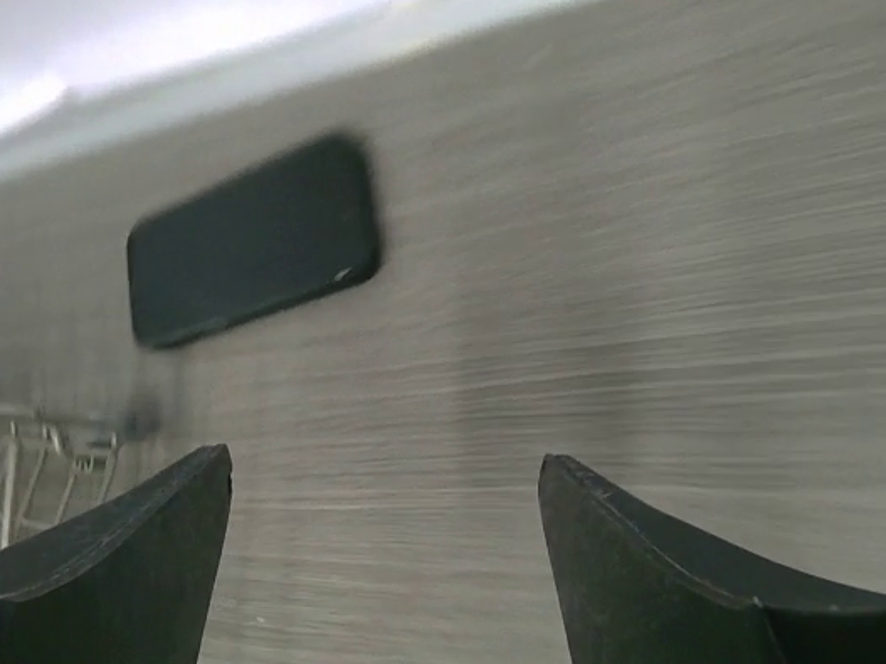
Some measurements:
Robot, is the phone under 0.35 m from your finger tips? True or false? True.
